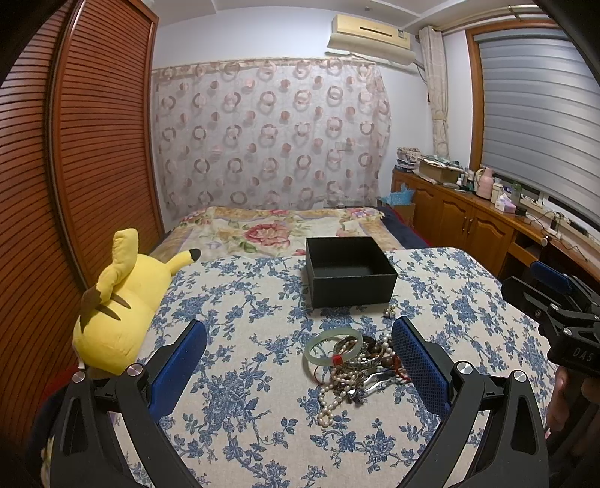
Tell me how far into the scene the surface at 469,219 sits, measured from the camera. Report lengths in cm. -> 127.9 cm
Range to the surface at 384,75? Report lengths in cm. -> 170.7 cm
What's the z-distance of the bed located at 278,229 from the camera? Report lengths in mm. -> 1313 mm
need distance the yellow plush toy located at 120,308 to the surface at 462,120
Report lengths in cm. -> 261.4 cm
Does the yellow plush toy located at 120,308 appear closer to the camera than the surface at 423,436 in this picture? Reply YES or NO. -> NO
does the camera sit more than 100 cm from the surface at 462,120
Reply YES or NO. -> YES
